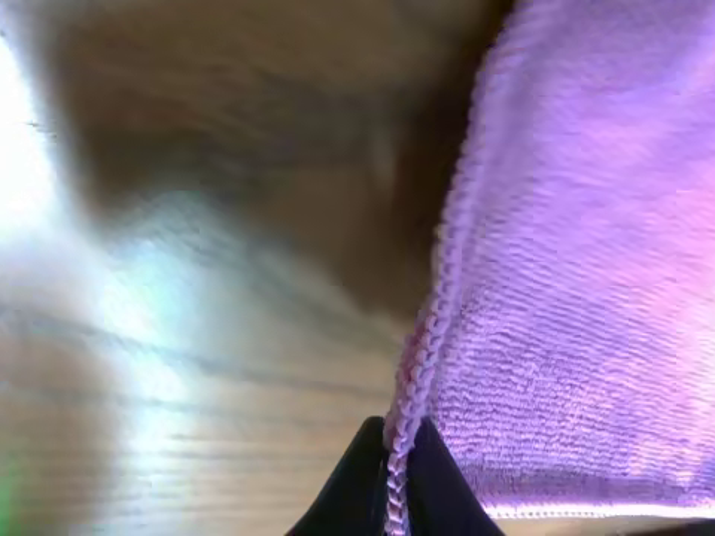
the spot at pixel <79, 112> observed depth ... 70 mm.
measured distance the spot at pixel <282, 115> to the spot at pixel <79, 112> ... 28 mm.
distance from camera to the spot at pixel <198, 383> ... 108 mm.
